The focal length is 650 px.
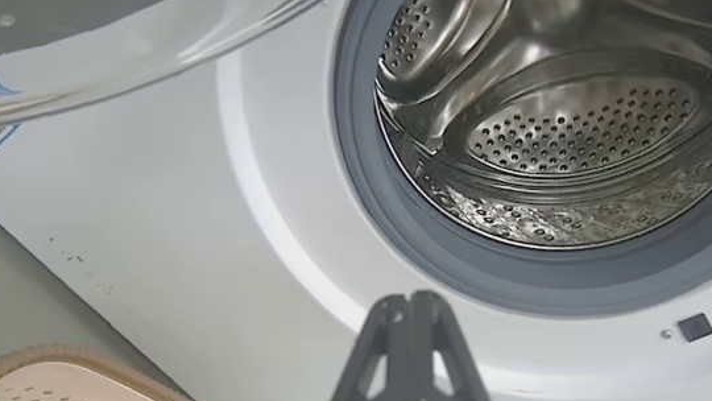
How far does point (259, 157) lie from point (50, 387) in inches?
8.77

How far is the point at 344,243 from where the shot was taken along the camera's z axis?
53.6 centimetres

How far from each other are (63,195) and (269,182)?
0.182 meters

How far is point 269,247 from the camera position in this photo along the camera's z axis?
0.536 metres

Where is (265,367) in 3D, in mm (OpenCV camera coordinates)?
(-85, 157, 609)

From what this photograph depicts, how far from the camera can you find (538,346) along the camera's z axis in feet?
1.717

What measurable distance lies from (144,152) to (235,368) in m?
0.223

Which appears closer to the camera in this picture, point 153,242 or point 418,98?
point 153,242

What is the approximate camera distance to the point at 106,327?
25.75 inches

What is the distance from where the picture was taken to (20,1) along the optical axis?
11.94 inches

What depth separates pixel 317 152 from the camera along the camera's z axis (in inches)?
20.02

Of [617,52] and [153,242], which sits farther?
[617,52]

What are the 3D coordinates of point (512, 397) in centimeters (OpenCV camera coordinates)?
(13.6, 17.2, 54.2)

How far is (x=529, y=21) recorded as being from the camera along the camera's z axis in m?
0.778

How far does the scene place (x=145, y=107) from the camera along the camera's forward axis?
1.653ft

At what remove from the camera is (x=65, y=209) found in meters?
0.580

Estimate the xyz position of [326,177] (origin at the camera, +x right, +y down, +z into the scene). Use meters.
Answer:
(-0.022, -0.017, 0.516)

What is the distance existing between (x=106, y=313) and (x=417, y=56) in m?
0.464

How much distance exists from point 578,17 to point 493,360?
437 mm
